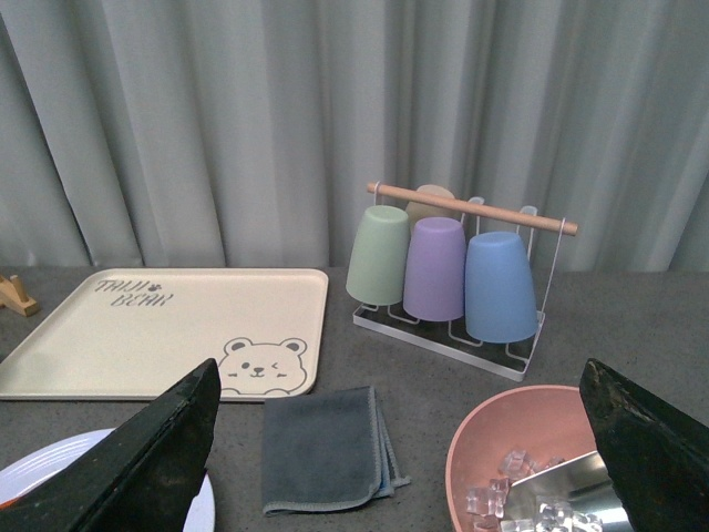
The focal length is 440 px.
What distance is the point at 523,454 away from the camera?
377 mm

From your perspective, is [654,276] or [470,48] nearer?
[470,48]

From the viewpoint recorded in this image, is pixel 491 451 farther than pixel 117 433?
Yes

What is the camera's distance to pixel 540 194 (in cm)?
70.7

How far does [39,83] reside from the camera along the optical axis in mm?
580

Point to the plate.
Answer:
[43, 471]

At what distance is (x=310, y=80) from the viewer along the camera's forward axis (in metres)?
0.61

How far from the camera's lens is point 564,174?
69.9 cm

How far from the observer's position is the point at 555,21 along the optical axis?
561 millimetres

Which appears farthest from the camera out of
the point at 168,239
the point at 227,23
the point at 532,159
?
the point at 168,239

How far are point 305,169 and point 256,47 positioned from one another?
177mm

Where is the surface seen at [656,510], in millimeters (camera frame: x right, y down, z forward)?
(54, 43, 79)

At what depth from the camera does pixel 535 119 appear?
62.5 cm

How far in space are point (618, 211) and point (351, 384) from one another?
1.714ft

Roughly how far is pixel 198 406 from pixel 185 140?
62.5 centimetres

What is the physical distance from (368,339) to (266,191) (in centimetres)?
28.1

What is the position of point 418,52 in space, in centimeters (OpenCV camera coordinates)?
(8.9, -30.7, 61.5)

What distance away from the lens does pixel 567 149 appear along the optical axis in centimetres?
68.0
